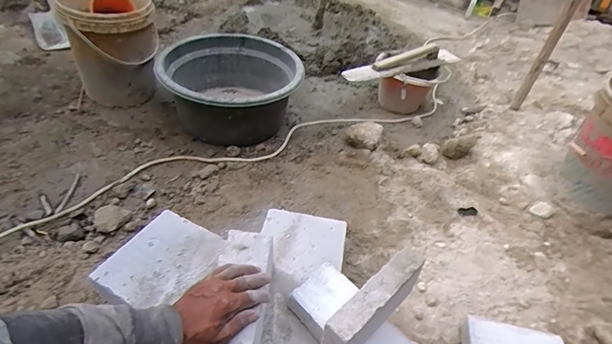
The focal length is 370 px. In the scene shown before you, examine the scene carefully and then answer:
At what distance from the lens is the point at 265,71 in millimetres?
1573

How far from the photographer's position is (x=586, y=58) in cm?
224.4

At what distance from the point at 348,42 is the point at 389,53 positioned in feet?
0.910

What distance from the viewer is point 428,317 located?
0.841m

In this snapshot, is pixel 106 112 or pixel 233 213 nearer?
pixel 233 213

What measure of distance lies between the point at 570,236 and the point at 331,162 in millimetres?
757

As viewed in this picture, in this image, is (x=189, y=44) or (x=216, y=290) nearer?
(x=216, y=290)

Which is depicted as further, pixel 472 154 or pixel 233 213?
pixel 472 154

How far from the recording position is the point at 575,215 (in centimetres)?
117.4

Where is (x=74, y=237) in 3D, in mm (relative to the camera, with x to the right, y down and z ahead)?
(-620, 177, 992)

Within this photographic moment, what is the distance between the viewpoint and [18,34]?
170.8 cm

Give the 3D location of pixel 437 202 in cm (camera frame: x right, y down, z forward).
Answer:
(40.6, 9.4, 114.2)

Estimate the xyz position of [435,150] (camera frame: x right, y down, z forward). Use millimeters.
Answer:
(492, -83, 1409)

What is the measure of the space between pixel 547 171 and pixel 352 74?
31.27 inches

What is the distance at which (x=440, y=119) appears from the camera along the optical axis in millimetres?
1641

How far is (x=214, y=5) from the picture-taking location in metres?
2.290

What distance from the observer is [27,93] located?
139.7cm

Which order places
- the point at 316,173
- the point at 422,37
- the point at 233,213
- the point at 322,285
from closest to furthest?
1. the point at 322,285
2. the point at 233,213
3. the point at 316,173
4. the point at 422,37

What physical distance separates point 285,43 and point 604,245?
1469mm

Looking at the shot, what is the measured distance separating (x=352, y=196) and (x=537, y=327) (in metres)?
0.556

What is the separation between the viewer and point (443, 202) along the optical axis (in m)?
1.142

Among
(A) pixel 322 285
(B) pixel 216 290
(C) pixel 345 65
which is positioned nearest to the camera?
(B) pixel 216 290

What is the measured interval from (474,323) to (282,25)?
1862 mm
